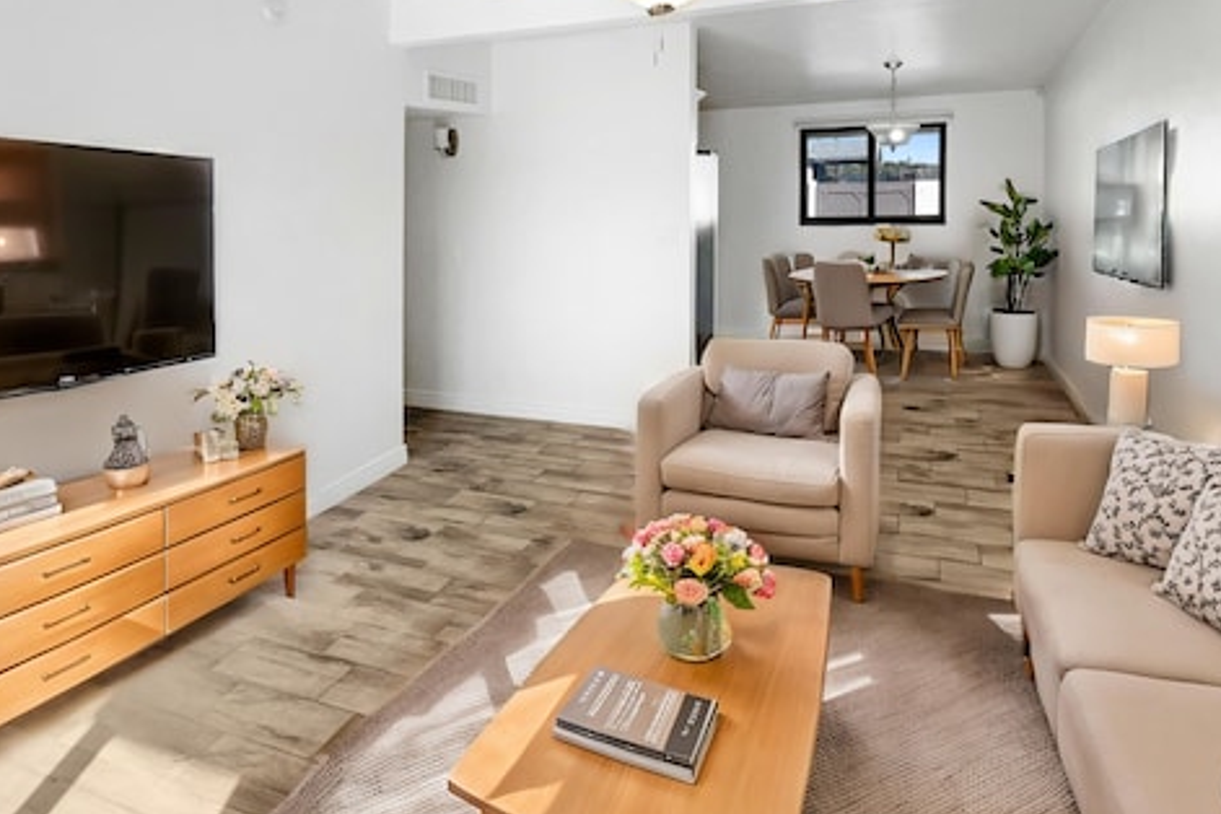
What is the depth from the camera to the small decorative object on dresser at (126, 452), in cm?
238.7
